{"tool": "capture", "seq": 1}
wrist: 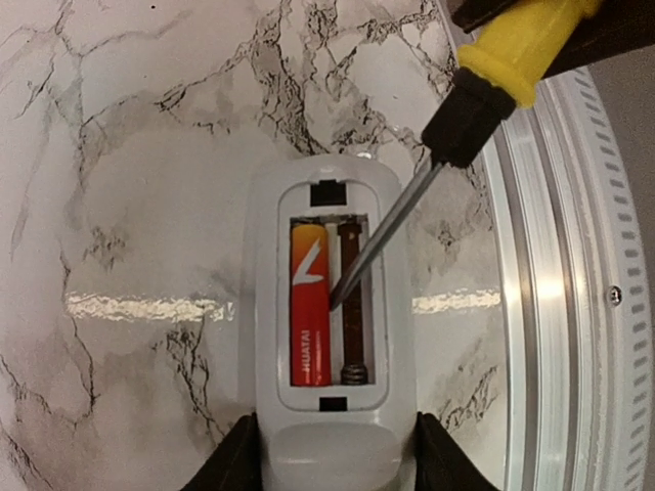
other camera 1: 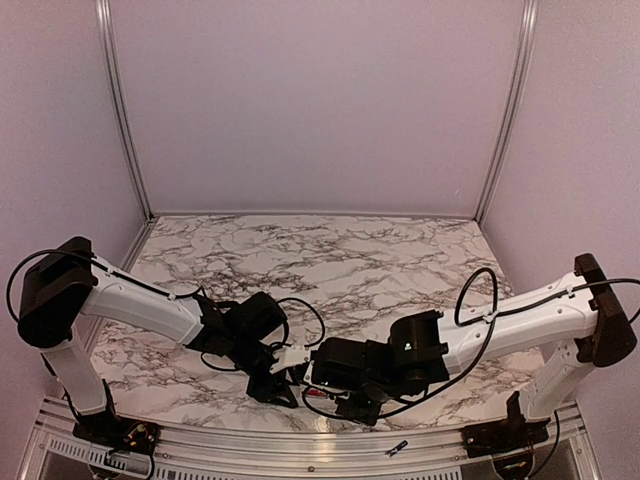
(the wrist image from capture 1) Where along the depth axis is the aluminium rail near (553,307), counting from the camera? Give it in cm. around 13.1 cm
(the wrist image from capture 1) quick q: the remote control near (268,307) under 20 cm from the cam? yes
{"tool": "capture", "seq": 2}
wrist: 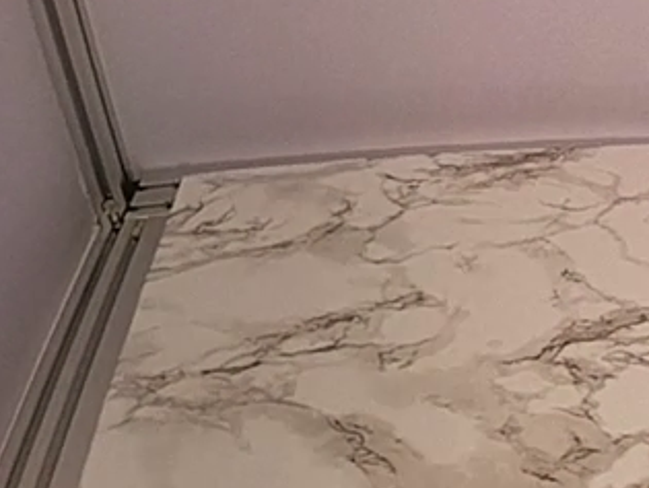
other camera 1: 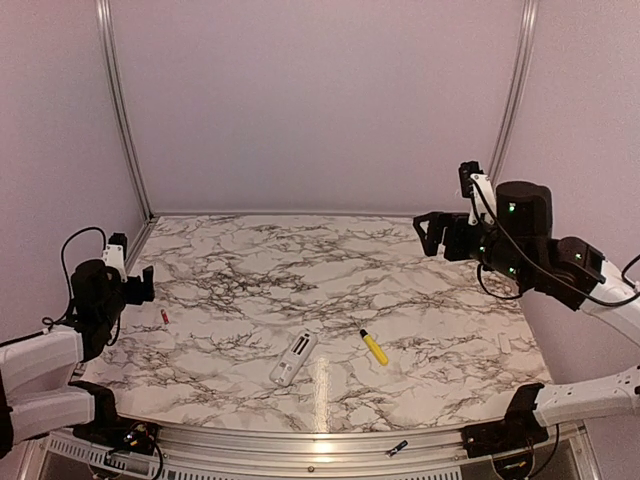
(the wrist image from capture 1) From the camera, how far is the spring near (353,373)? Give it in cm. around 8.4 cm
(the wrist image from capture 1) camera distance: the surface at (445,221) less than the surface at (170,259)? no
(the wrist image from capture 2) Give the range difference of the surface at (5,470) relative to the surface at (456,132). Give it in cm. around -21.1 cm
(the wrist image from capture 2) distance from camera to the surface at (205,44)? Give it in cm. around 50.1 cm
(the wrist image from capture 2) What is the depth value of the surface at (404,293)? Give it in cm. around 38.2 cm
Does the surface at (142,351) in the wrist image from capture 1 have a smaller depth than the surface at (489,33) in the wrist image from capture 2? yes
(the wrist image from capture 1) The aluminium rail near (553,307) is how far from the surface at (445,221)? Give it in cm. around 6.5 cm
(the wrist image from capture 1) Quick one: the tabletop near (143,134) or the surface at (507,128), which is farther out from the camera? the surface at (507,128)
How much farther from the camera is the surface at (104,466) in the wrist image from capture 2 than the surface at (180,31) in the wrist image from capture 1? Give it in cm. 18.0 cm
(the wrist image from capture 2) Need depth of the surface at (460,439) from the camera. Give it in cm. around 29.7 cm
